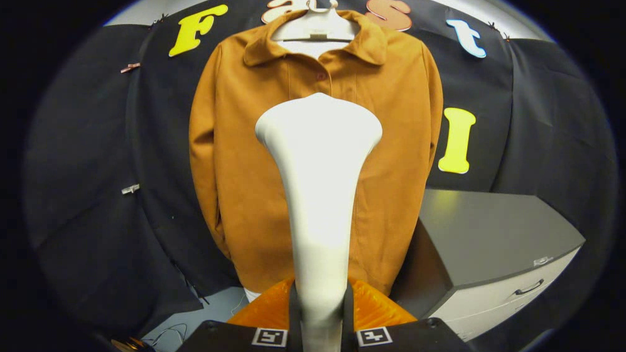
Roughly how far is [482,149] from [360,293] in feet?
3.045

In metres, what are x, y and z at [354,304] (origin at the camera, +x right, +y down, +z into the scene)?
(0.022, 0.081, 0.091)

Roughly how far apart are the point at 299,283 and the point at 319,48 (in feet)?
1.115

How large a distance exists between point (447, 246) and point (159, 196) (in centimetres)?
108.3

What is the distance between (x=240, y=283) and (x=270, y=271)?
3.398 ft

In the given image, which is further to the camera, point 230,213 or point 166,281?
point 166,281

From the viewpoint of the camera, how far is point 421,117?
274 millimetres

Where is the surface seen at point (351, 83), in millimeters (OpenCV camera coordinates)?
(56, -160, 276)

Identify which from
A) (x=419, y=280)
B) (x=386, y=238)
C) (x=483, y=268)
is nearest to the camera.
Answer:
(x=483, y=268)

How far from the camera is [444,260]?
199 mm

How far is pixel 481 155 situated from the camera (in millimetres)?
674

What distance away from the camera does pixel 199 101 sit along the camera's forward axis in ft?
0.971

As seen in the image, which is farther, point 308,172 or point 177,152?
point 177,152

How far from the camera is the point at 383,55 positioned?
9.83 inches

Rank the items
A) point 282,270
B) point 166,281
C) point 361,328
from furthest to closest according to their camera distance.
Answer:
1. point 166,281
2. point 282,270
3. point 361,328

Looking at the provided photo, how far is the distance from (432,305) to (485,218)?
224mm

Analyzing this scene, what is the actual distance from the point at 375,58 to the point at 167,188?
95.5 centimetres

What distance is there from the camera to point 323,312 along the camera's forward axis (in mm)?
98

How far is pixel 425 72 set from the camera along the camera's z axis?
0.261 m

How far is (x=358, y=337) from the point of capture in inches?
2.16

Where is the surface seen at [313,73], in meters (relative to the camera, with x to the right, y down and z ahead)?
(-0.002, -0.174, 0.269)

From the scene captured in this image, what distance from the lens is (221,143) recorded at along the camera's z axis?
1.004 feet

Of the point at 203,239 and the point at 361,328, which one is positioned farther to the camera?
the point at 203,239
